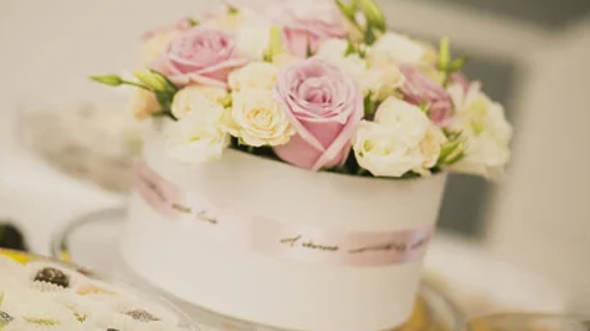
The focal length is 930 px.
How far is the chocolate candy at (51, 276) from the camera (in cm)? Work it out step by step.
Edge pixels: (34, 275), (69, 283)
Physical size ≈ 3.0 cm
Size in the image = sqrt((69 - 34)^2 + (283 - 275)^2) = 36 px
Depth = focal length * physical size / size in the image = 930 * 3.0 / 36 = 77.5 cm
